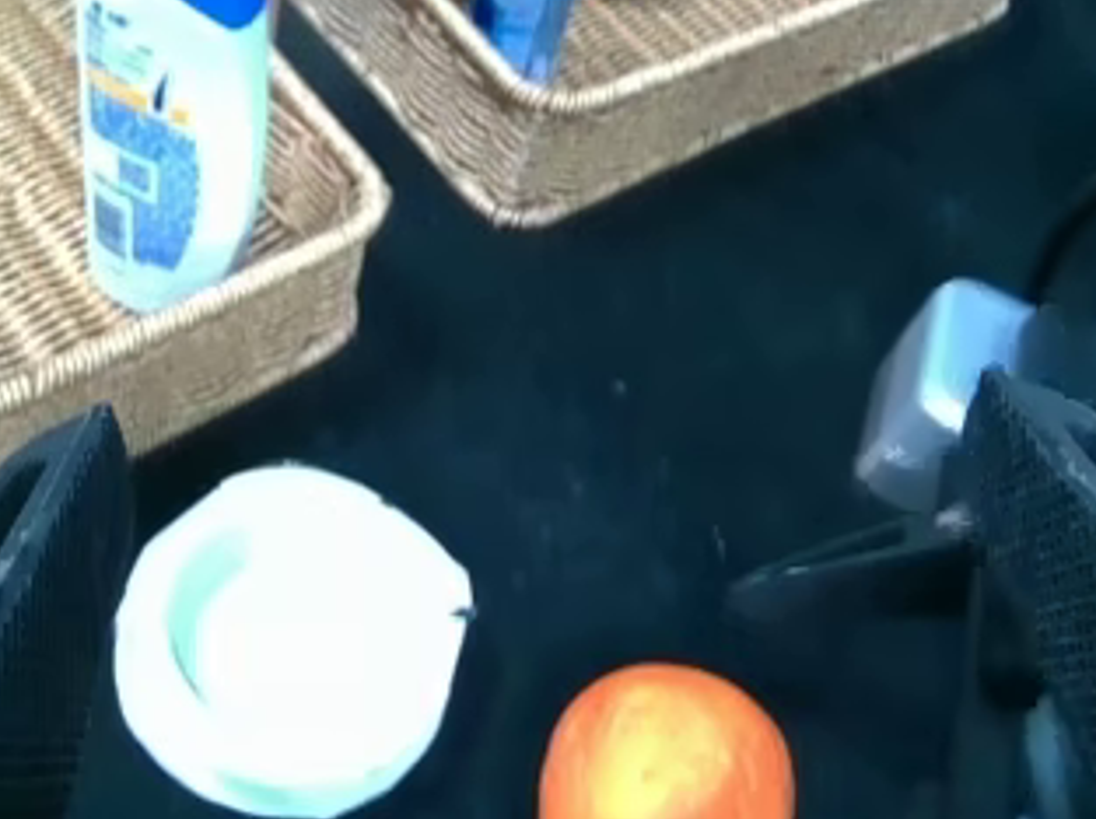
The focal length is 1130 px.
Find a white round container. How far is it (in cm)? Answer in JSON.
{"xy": [288, 635], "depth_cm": 34.5}
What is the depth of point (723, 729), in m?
0.305
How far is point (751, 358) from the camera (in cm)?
46.8
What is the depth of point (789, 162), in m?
0.540
